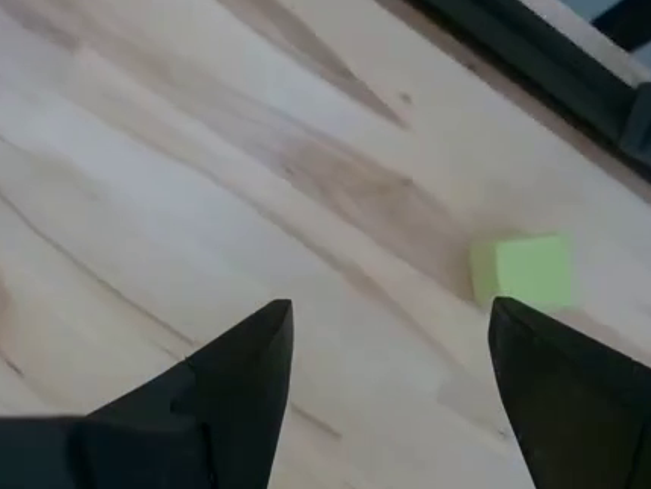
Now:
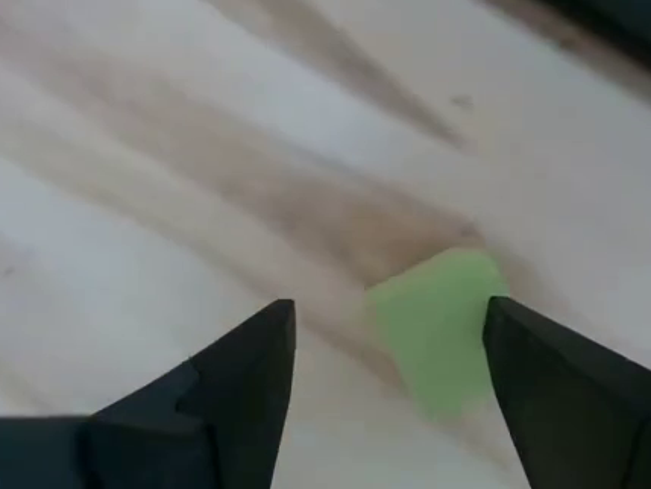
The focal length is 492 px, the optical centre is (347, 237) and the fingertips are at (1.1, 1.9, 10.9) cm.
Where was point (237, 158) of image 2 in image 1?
[257, 127]
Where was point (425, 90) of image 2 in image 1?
[381, 87]
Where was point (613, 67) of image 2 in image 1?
[500, 84]
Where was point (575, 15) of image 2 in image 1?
[475, 49]
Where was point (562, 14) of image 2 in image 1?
[467, 48]
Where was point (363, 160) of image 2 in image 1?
[341, 133]
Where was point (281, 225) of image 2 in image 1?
[285, 171]
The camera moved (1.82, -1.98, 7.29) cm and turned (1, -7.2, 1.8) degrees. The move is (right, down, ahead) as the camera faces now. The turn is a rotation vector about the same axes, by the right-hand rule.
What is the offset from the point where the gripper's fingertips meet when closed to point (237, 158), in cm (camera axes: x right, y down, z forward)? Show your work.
Match in image 1: (257, 127)
Lens distortion: small
Without the rotation = (257, 127) rotated by (-1, 7.2, -1.8) degrees = (317, 139)
Disparity in x = 317 - 237 = 80 px
Pixels from centre = 317 - 347 = -30 px
Depth = (focal length * move right - pixels from centre * move ahead) / disparity = (492 * 1.82 - (-30) * 7.29) / 80 = (895.44 - (-218.7)) / 80 = 1114.14 / 80 = 13.9 cm
Right of the camera = (x - centre x) * depth / focal length = (237 - 347) * 13.9 / 492 = -3.1 cm
Down from the camera = (y - centre y) * depth / focal length = (158 - 237) * 13.9 / 492 = -2.2 cm
From the fingertips = (right, down, depth) - fingertips = (-3.1, -2.2, 13.9) - (1.1, 1.9, 10.9) = (-4.2, -4.1, 3.0) cm
Would the fingertips close on that exact spot? no
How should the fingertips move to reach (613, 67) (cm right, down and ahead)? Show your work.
Match in image 1: (500, 84)
Lens distortion: small
Without the rotation = (500, 84) rotated by (-1, 7.2, -1.8) degrees = (565, 80)
Disparity in x = 565 - 613 = -48 px
Pixels from centre = 565 - 347 = 218 px
Depth = (focal length * move right - pixels from centre * move ahead) / disparity = (492 * 1.82 - 218 * 7.29) / (-48) = (895.44 - 1589.22) / (-48) = -693.78 / (-48) = 14.5 cm
Right of the camera = (x - centre x) * depth / focal length = (613 - 347) * 14.5 / 492 = 7.8 cm
Down from the camera = (y - centre y) * depth / focal length = (67 - 237) * 14.5 / 492 = -5.0 cm
From the fingertips = (right, down, depth) - fingertips = (7.8, -5.0, 14.5) - (1.1, 1.9, 10.9) = (6.7, -6.9, 3.6) cm
Would the fingertips close on that exact spot? no
